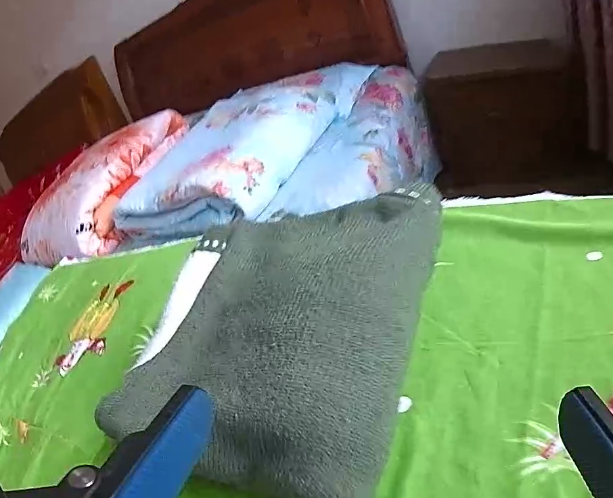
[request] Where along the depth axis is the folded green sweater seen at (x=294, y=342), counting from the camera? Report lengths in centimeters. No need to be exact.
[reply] 23 cm
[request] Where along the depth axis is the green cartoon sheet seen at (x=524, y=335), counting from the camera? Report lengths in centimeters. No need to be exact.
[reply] 25 cm
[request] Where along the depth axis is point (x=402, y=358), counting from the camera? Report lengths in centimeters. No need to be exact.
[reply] 23 cm
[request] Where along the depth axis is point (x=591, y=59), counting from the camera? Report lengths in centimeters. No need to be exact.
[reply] 99 cm
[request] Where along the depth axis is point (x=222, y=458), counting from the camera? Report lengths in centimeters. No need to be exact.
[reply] 22 cm
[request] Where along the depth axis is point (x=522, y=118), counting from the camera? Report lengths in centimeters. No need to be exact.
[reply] 125 cm
